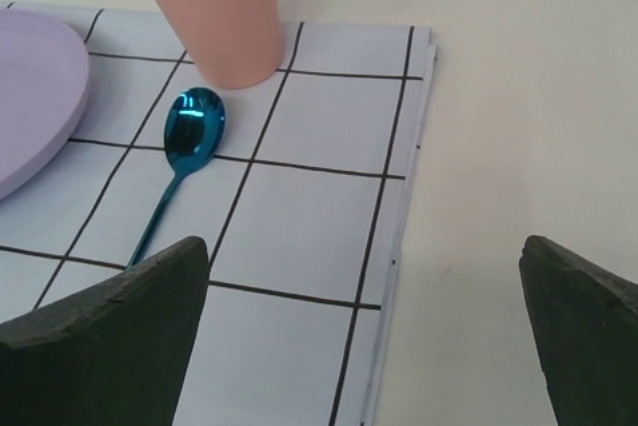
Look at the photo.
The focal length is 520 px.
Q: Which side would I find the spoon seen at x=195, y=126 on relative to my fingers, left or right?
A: From what I can see, left.
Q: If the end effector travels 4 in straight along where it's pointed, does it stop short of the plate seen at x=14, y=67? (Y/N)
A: Y
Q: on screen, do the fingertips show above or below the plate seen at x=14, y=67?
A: In the picture, the fingertips are below the plate seen at x=14, y=67.
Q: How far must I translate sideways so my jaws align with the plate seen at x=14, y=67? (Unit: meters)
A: That's 0.258 m left.
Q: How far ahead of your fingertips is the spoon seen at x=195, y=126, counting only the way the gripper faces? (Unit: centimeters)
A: About 14.5 cm, forward only.
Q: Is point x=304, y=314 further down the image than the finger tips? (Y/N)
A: Y.
